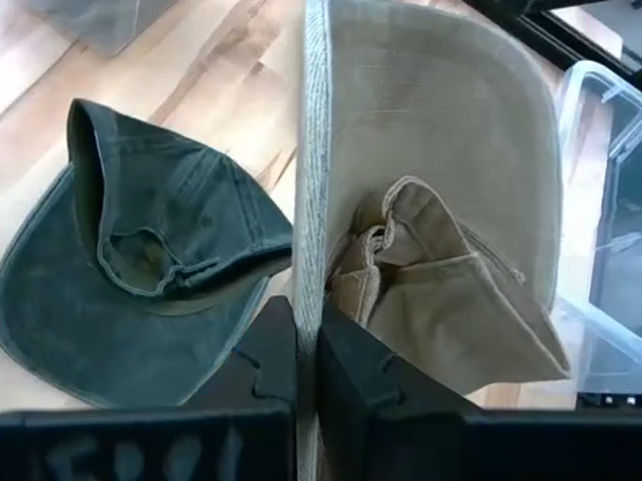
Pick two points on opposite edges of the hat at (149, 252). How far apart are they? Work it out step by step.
True span: about 23.0 cm
Opposite edges: (84, 399), (198, 143)
Span in the image = sqrt((198 - 84)^2 + (399 - 143)^2) = 280 px
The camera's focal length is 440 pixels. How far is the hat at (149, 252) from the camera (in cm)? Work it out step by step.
Depth = focal length * true span / span in the image = 440 * 23.0 / 280 = 36.1 cm
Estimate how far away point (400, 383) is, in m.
0.065
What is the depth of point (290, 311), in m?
0.096
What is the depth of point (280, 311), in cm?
9.6
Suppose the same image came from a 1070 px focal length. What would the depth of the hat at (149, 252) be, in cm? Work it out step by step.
Depth = focal length * true span / span in the image = 1070 * 23.0 / 280 = 87.9 cm
